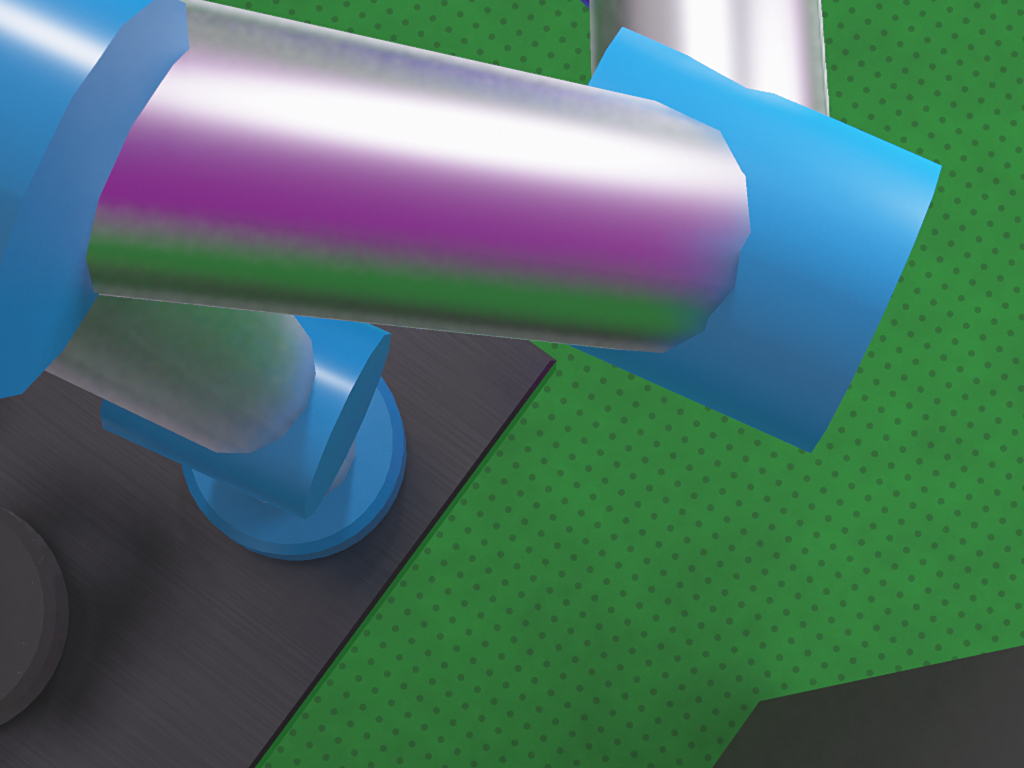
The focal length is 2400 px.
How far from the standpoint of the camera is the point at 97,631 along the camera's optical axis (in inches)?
38.00

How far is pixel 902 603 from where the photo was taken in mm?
1913

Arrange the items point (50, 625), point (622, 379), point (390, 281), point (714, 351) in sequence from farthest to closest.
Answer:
1. point (622, 379)
2. point (50, 625)
3. point (714, 351)
4. point (390, 281)

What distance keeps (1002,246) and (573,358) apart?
14.28 inches

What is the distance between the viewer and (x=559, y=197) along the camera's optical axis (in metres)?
0.438

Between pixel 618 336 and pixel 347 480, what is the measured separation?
474 mm

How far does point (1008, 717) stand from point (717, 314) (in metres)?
0.411

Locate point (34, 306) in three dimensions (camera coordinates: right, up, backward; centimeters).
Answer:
(-7.2, 1.2, -35.9)

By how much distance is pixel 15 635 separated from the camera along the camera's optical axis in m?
0.930

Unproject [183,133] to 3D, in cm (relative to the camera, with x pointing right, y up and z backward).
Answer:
(-5.2, 3.9, -37.6)

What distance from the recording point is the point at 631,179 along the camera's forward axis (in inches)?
17.87

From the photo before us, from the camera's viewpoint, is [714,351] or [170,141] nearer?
[170,141]

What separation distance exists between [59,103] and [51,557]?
2.118 ft

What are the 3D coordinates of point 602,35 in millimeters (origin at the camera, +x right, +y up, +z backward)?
(20, 76, -523)

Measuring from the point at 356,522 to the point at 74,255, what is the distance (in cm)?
57.4

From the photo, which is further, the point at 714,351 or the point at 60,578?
the point at 60,578

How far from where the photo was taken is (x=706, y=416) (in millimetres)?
1936

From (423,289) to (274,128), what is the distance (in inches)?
1.97

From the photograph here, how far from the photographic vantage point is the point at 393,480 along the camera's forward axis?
3.091ft

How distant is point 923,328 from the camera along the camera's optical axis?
194.7 cm

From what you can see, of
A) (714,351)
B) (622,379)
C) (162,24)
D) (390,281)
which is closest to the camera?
(162,24)

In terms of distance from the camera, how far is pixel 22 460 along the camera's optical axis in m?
0.976

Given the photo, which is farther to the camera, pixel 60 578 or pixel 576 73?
pixel 576 73
